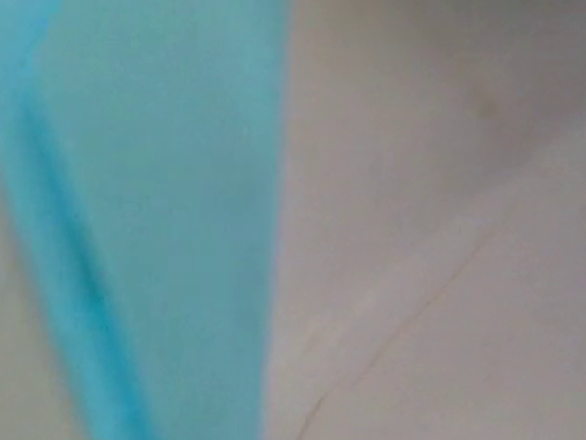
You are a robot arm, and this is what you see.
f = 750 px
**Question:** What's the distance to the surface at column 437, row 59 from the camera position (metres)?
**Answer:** 0.170

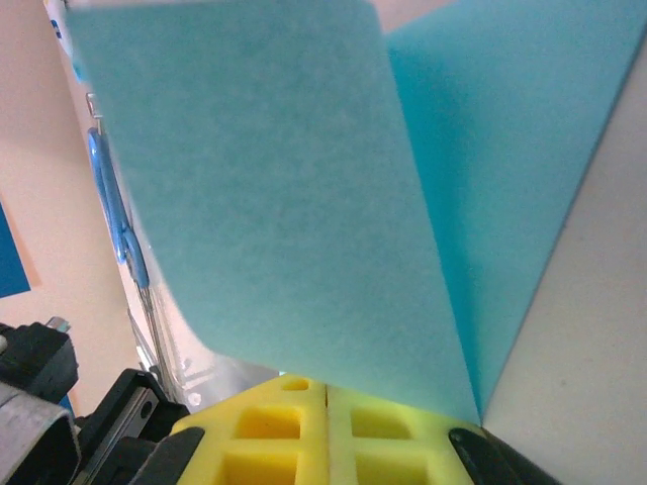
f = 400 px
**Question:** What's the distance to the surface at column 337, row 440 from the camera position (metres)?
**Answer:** 0.061

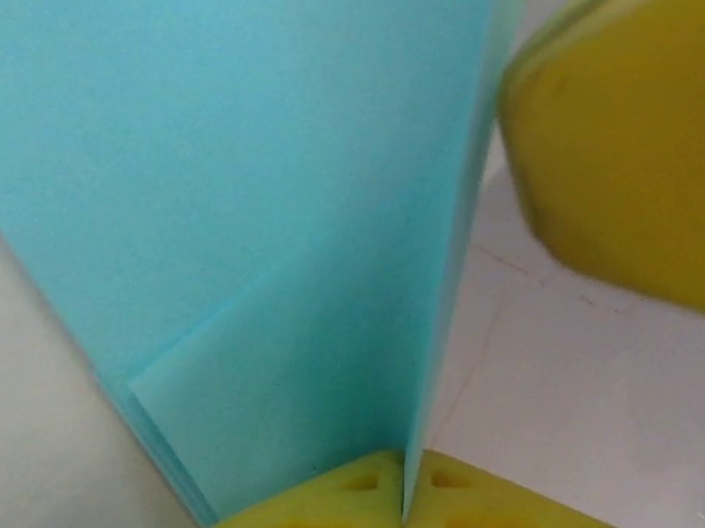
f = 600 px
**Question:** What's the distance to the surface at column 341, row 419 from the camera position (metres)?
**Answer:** 0.092

